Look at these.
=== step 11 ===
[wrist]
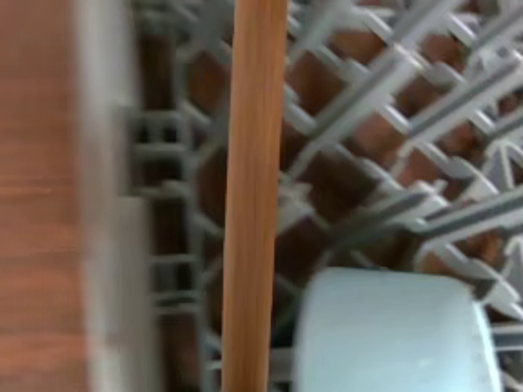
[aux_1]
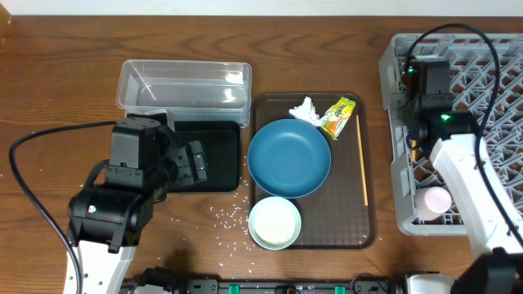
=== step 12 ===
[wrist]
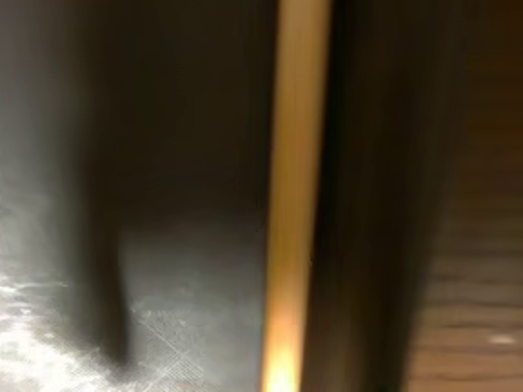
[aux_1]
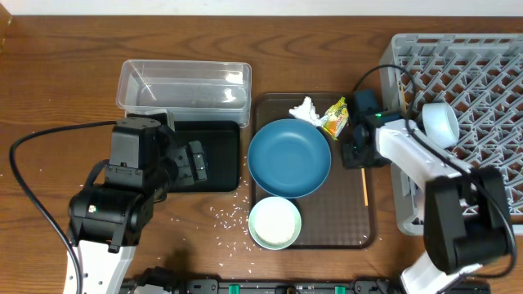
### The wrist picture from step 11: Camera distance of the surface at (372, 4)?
32.7cm

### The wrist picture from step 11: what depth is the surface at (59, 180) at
26.1cm

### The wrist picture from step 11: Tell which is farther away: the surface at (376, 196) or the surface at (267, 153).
the surface at (376, 196)

